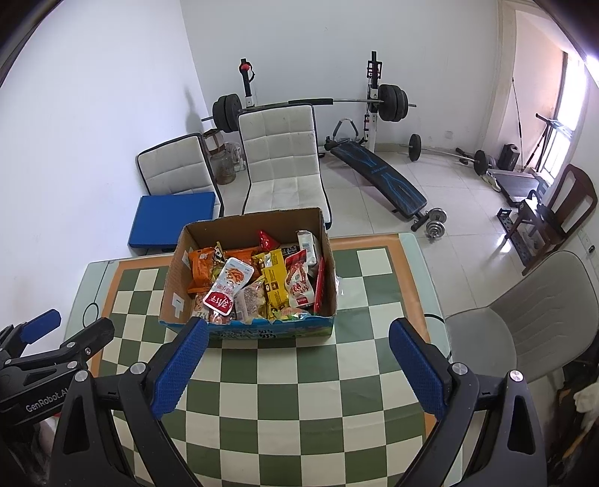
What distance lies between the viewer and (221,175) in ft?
6.661

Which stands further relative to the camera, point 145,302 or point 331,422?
point 145,302

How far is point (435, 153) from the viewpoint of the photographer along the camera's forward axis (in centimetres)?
214.7

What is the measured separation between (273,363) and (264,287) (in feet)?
0.539

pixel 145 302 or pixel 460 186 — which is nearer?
pixel 145 302

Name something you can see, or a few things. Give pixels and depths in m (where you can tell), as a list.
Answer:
- grey chair (524, 318)
- checkered table (300, 375): 0.408 m
- open cardboard box (176, 285): 0.466 m
- white-and-red pouch (227, 286): 0.496 m

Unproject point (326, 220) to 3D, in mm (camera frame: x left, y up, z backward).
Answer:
(-128, 151, -1075)

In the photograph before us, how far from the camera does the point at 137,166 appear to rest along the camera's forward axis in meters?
0.962

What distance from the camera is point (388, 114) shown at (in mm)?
1487

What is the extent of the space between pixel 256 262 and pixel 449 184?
83.19 inches

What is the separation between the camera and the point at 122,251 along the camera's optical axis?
0.888 metres

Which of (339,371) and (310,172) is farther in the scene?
(310,172)

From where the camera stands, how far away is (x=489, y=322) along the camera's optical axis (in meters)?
0.558

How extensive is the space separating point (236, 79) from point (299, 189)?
128.5 centimetres

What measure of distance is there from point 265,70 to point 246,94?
0.328 m

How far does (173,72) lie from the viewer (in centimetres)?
106.3

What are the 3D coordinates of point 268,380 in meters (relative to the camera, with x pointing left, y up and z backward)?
(0.061, -0.254, -0.406)

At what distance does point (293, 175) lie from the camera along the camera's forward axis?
1.293 metres
